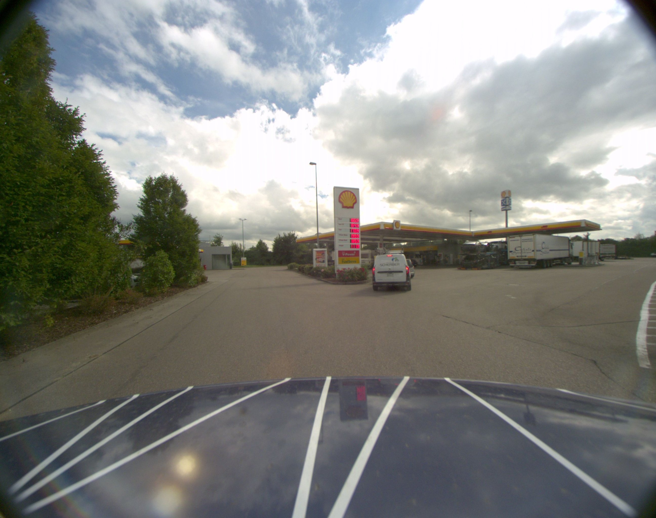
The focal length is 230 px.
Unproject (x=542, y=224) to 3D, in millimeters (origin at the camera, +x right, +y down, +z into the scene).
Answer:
(29083, -4966, 31346)

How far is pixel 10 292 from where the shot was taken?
297 cm

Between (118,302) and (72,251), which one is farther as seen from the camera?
(118,302)

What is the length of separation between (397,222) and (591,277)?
16452mm

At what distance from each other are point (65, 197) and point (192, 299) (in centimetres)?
728

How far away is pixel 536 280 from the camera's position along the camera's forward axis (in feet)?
47.2

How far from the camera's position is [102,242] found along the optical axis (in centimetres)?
495

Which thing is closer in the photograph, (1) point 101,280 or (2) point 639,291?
(1) point 101,280

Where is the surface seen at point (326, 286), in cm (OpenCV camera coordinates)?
(-18, 161, 1510)

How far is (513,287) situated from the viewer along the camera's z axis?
472 inches

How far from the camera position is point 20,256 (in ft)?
10.6

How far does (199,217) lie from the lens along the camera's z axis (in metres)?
13.0

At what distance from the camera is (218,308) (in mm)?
8263

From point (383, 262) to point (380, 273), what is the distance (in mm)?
532

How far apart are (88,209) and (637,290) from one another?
64.0 feet

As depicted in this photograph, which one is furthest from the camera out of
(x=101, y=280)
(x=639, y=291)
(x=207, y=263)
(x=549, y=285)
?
(x=207, y=263)

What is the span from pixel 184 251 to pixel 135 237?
2.04 meters

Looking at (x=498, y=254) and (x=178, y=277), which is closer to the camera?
(x=178, y=277)

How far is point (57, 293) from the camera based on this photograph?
12.0 ft

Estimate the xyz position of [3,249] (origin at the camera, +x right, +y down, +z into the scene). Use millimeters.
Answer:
(-4139, -150, 2928)

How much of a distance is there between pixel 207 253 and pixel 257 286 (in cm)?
3342

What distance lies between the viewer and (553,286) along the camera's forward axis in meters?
11.8

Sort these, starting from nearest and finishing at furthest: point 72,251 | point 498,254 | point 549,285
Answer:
point 72,251 → point 549,285 → point 498,254
